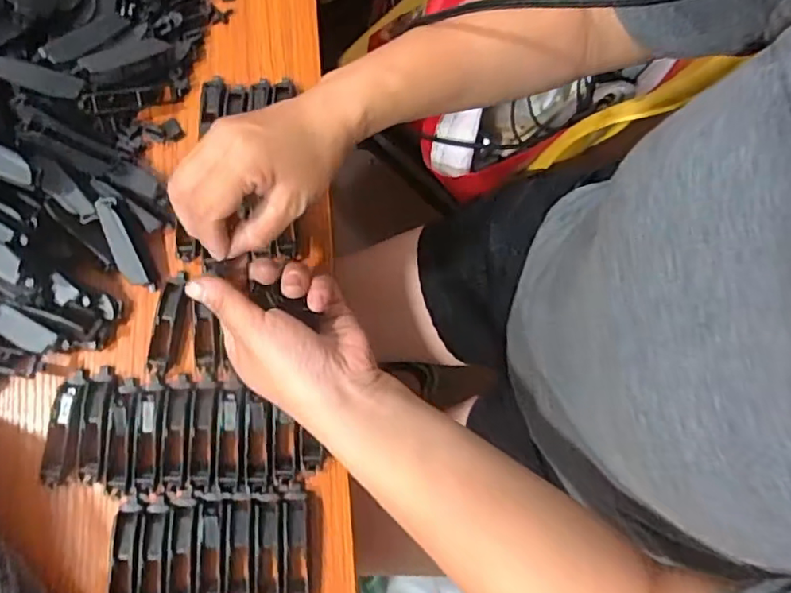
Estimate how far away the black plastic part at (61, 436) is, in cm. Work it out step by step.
Opposite edges: (77, 372), (55, 487)
Real size ≈ 8.0 cm
Size in the image = √((77 - 55)² + (487 - 372)²) = 117 px
Focal length ≈ 570 px
Distance = focal length · real size / size in the image = 570 · 8.0 / 117 = 39.0 cm
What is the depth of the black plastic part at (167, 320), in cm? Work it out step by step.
Opposite edges: (181, 272), (159, 379)
Real size ≈ 7.8 cm
Size in the image = √((181 - 159)² + (379 - 272)²) = 109 px
Distance = focal length · real size / size in the image = 570 · 7.8 / 109 = 40.8 cm
